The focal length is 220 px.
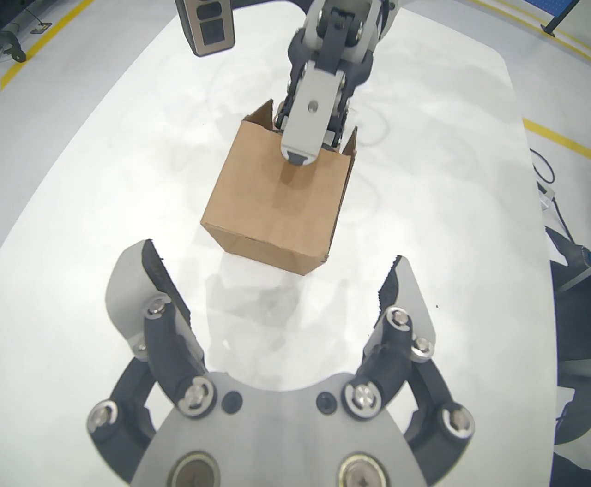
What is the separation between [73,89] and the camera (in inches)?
40.63

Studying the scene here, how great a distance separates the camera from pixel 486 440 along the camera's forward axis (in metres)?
0.177

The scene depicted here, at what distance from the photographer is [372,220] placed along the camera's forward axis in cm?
23.8

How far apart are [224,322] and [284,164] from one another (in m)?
0.136

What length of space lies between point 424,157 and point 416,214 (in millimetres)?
89

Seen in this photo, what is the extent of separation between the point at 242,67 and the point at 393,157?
235 millimetres

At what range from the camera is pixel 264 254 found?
0.558ft

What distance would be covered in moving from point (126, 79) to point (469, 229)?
0.462m

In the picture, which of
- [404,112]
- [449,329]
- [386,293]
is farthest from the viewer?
[404,112]

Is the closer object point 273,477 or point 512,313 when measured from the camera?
point 273,477

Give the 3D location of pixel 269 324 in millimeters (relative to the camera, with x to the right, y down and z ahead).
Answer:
(-11, 67, 191)

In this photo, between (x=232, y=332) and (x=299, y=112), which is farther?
(x=232, y=332)

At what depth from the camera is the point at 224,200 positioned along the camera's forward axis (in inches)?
5.51

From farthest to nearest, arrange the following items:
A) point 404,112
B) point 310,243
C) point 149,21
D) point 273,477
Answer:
1. point 149,21
2. point 404,112
3. point 310,243
4. point 273,477

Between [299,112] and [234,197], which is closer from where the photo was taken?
[299,112]

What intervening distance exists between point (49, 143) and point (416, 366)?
1496mm

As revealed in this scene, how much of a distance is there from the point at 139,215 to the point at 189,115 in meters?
0.135

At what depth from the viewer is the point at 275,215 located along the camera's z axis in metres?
0.140

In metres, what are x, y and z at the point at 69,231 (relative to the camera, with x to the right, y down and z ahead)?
(-0.201, -0.015, 0.199)

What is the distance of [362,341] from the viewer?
7.72 inches

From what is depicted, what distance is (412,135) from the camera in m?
0.285

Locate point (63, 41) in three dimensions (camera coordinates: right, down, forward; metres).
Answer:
(-1.342, -1.265, 1.156)

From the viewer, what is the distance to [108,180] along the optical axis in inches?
8.63
